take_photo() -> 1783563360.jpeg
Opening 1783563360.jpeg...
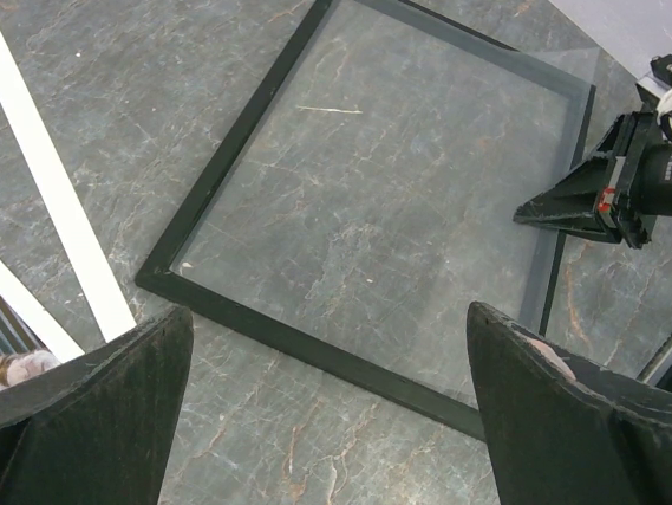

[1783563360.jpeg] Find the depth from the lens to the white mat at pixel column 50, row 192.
43.3 cm from the camera.
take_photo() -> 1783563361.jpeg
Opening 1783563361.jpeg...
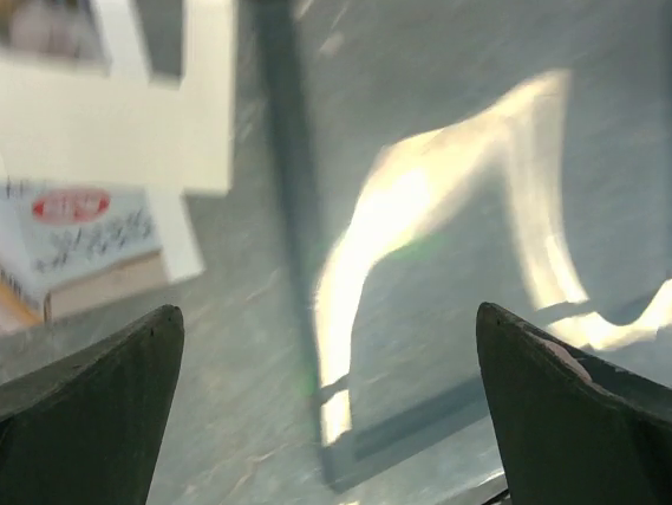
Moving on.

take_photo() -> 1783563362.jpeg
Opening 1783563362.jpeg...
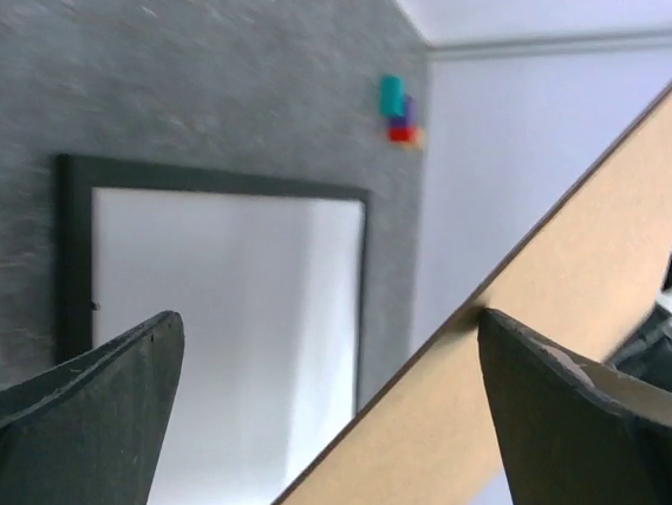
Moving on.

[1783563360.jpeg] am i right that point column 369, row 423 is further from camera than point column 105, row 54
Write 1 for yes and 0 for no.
0
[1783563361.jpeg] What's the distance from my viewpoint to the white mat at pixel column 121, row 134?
Looks like 22.7 cm.
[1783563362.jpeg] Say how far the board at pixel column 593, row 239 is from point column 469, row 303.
6.7 cm
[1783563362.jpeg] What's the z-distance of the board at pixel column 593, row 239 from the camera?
17.8 cm or so.
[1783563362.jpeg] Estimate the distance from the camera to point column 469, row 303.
Point column 469, row 303 sits about 14.2 cm away.
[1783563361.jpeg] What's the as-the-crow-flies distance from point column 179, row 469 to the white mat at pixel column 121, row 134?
Somewhere around 16.6 cm.
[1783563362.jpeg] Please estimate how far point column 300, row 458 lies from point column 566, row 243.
Best guess: 48.0 cm.
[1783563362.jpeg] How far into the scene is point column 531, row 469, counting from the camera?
Around 10.6 cm.
